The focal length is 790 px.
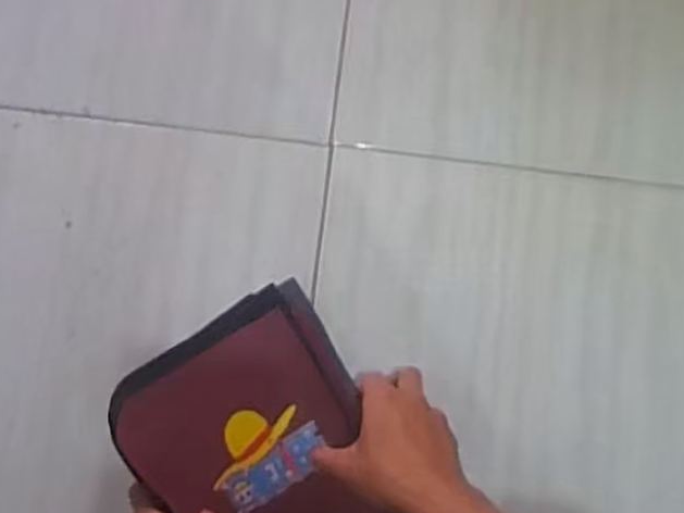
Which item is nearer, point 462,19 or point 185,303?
point 185,303

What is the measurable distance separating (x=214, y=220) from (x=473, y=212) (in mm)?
237

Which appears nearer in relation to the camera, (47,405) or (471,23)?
(47,405)

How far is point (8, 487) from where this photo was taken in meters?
0.649

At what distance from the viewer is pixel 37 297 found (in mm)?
695

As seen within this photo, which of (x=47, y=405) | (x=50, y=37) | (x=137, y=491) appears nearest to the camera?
(x=137, y=491)

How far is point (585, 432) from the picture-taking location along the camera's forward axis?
0.732 m

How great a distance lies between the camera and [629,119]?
31.23 inches

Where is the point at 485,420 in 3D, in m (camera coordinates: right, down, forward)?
(0.123, 0.145, 0.720)

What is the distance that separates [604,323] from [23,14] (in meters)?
0.615

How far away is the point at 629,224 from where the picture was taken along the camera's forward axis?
2.518ft

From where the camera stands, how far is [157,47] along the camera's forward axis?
768mm

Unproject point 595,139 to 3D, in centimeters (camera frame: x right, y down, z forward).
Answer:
(22.7, -10.6, 78.8)

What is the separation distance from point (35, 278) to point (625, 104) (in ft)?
1.867

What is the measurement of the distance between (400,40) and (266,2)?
0.136 metres

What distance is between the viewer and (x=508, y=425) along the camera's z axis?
72.2 cm

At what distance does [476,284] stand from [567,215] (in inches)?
4.13

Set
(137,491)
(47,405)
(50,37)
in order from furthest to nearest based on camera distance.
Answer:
(50,37) → (47,405) → (137,491)

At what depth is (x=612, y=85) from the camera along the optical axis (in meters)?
0.801

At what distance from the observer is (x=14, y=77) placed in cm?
73.8

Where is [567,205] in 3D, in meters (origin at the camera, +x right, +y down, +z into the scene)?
(0.200, -0.044, 0.770)

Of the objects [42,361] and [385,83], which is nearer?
[42,361]

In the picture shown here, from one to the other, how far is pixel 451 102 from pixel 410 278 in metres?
0.176
